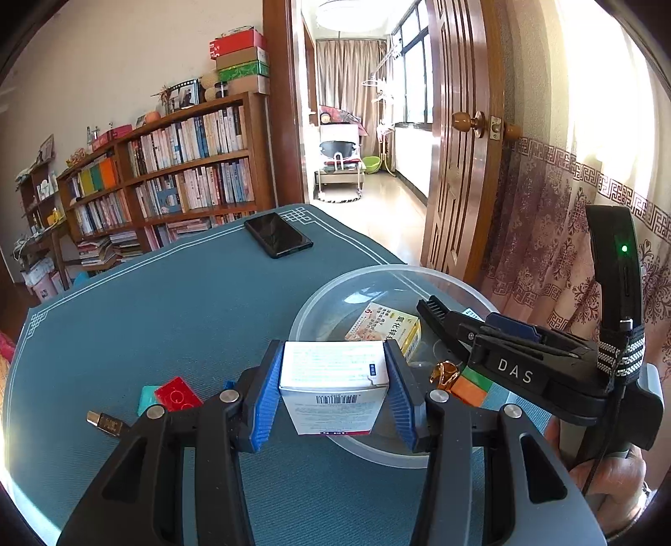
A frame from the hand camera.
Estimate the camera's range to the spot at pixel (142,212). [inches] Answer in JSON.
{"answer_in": 45}
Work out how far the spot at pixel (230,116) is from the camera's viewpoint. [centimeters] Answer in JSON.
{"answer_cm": 90}
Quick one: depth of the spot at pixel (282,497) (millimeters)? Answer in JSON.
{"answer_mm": 141}
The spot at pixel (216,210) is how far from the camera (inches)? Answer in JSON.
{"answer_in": 44}
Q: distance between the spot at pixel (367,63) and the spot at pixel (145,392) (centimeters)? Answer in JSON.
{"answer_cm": 513}
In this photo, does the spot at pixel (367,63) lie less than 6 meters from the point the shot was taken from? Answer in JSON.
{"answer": true}
